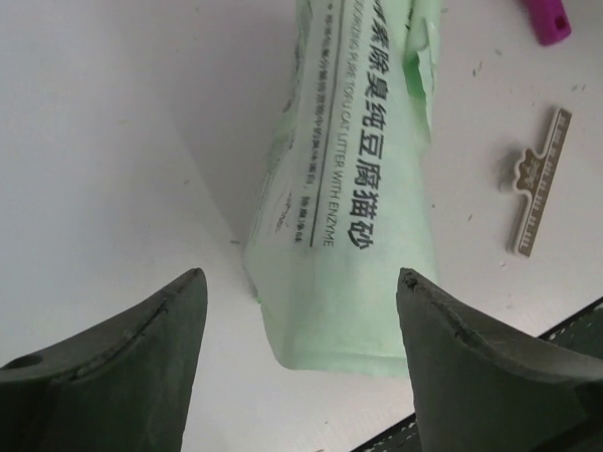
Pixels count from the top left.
depth reading for the spot at pixel <14, 34>: 43.4 cm
Euclidean the spot at pixel <546, 66>–the spot at pixel <7, 220>: 54.1 cm
the spot at pixel <224, 440> / the spot at pixel <498, 205> distance: 32.8 cm
depth reading for the spot at pixel <498, 205>: 40.2 cm
which nearer the spot at pixel <546, 66> or the spot at pixel <416, 373>: the spot at pixel <416, 373>
nearer to lens (the spot at pixel <224, 440> / the spot at pixel <505, 353>): the spot at pixel <505, 353>
camera-to-spot at pixel <7, 220> distance: 40.8 cm
